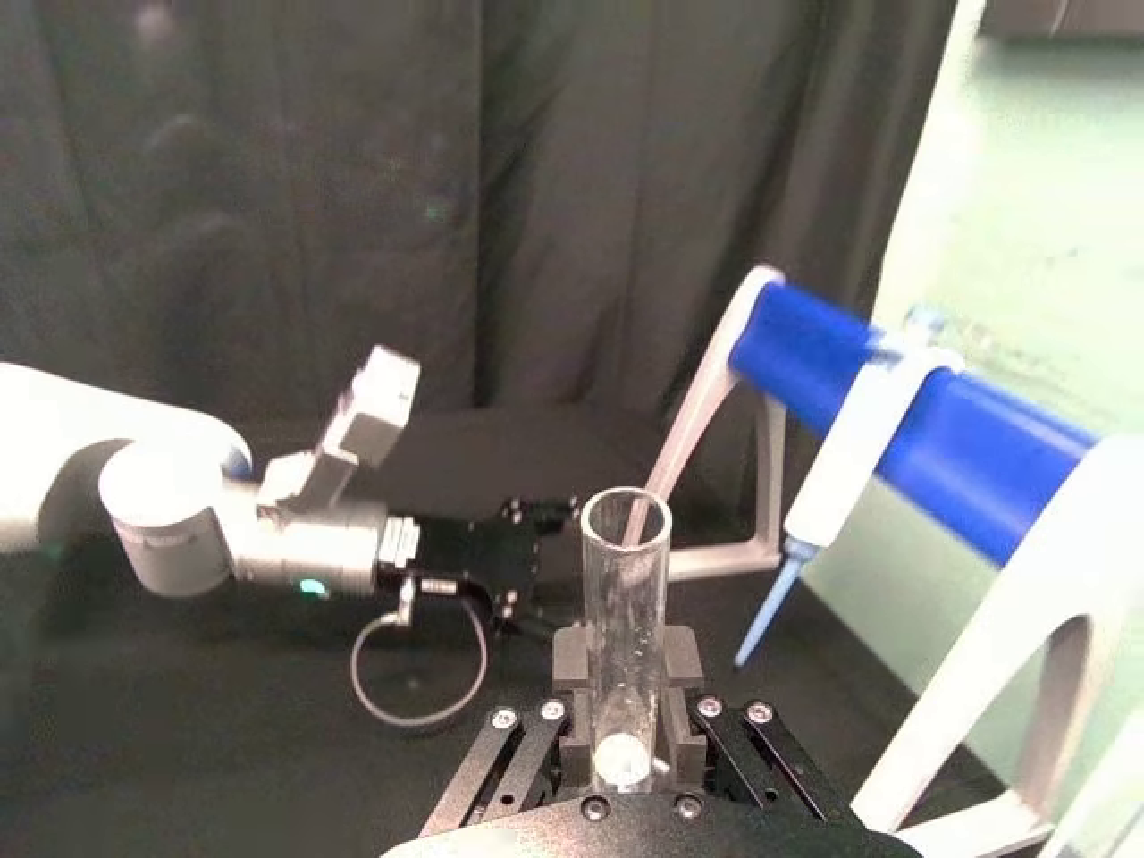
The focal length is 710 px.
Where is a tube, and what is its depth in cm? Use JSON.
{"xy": [626, 522], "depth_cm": 13.7}
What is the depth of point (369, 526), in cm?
41.4
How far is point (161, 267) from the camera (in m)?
0.69
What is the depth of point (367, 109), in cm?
66.9
